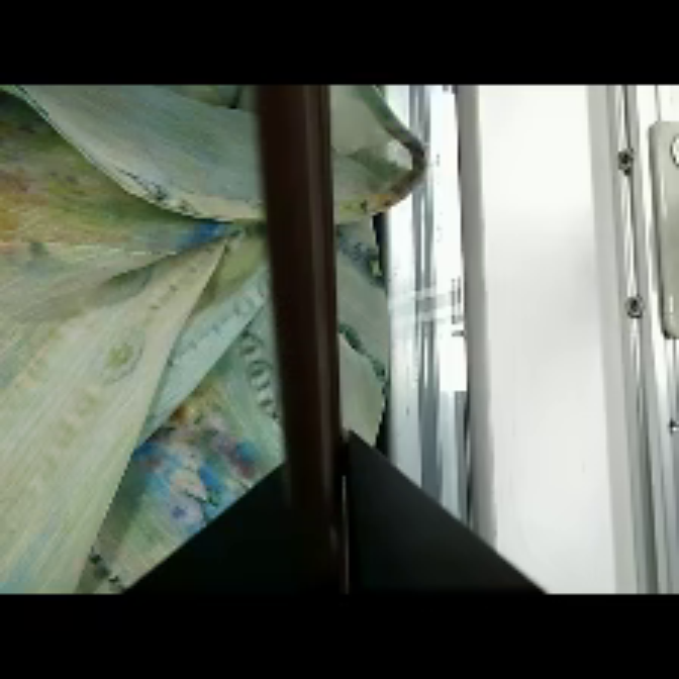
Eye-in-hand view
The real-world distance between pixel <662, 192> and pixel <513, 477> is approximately 150 millimeters.
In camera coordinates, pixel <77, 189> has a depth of 224 millimeters.
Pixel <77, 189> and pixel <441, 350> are 155 millimeters apart.
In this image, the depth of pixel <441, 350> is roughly 300 millimeters.
